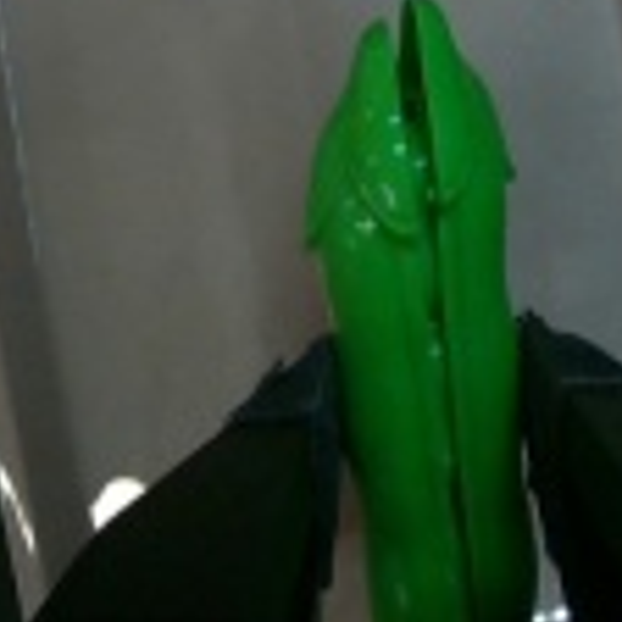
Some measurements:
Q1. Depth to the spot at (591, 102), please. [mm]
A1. About 175 millimeters from the camera.

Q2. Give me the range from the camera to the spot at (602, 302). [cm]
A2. That's 17.8 centimeters.

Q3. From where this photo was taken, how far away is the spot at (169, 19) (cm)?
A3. Approximately 18.6 centimeters.

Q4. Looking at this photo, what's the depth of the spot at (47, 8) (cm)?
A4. About 19.0 centimeters from the camera.

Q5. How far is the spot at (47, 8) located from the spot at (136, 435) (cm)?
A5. They're about 7.1 centimeters apart.

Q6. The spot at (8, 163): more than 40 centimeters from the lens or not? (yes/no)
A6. no

